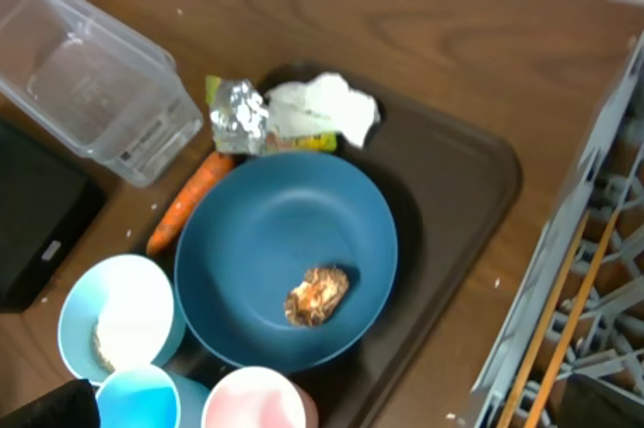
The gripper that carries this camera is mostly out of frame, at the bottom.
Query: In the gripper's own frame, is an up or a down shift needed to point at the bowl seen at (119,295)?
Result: Down
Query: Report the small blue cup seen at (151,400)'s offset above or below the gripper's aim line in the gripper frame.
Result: Down: 208 mm
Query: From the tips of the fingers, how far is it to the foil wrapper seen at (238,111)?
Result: About 435 mm
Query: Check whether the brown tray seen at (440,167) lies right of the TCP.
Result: Yes
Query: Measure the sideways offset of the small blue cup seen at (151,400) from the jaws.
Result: Left: 153 mm
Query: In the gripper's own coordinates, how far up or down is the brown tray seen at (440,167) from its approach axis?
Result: Down: 40 mm
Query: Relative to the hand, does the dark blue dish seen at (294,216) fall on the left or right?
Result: Left
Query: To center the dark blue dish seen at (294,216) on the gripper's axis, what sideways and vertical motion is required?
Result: Left: 36 mm, down: 87 mm
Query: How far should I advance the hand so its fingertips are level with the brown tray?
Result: About 366 mm
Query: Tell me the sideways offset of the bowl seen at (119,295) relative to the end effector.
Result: Left: 210 mm
